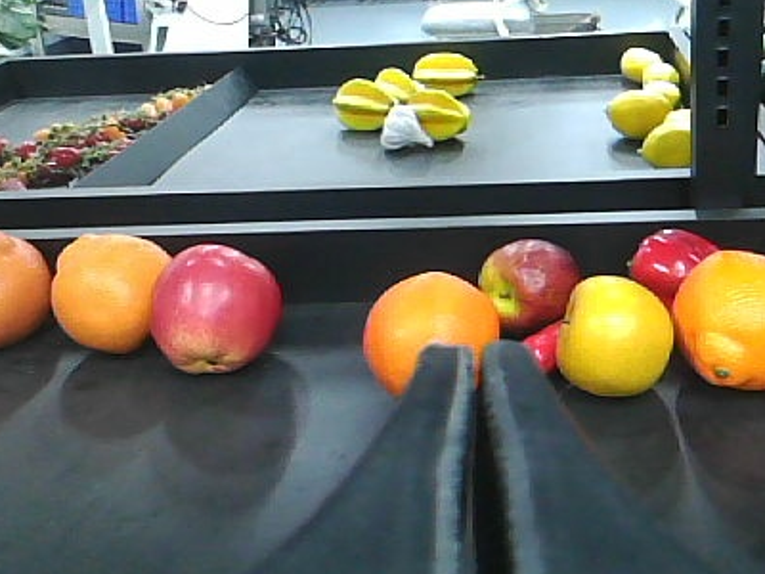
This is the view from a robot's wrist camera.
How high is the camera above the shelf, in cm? ~36.6 cm
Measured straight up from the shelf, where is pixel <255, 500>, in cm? ~0.0 cm
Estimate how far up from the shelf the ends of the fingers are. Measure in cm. ~29.8 cm
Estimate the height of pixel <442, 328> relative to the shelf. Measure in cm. ~6.5 cm
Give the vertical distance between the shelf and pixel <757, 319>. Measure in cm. ~6.1 cm
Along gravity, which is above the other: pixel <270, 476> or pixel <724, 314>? Pixel <724, 314>
